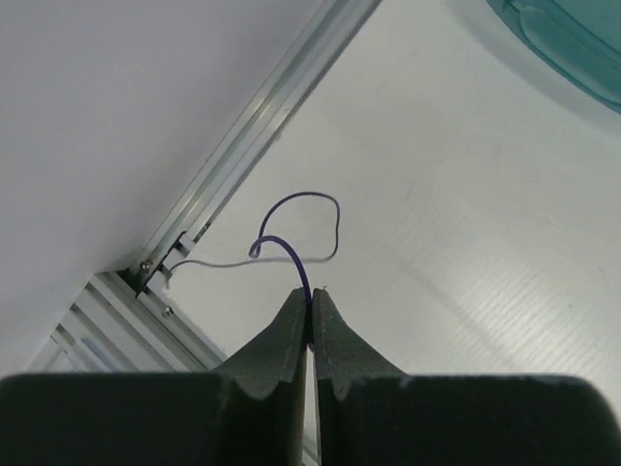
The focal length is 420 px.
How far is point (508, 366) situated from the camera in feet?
1.061

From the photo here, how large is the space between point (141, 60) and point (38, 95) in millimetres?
67

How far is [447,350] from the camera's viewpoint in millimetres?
335

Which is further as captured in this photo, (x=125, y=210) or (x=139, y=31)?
(x=125, y=210)

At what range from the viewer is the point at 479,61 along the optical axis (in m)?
0.325

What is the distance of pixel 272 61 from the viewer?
384mm

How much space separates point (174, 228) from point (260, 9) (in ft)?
0.699

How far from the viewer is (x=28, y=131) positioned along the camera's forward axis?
0.245m

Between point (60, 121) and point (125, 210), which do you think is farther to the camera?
point (125, 210)

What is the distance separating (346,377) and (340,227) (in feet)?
0.940

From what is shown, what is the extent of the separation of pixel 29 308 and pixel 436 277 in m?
0.349

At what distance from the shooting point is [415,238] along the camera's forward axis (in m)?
0.340

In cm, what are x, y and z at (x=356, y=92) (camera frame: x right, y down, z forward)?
(3.8, -11.6, 35.1)

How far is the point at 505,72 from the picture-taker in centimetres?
32.1

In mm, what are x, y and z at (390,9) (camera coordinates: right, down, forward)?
(64, -180, 343)

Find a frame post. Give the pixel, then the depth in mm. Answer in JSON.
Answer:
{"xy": [258, 136], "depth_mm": 382}

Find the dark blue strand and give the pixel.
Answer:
(301, 206)

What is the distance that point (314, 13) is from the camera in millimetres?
372

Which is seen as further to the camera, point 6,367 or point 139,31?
point 6,367
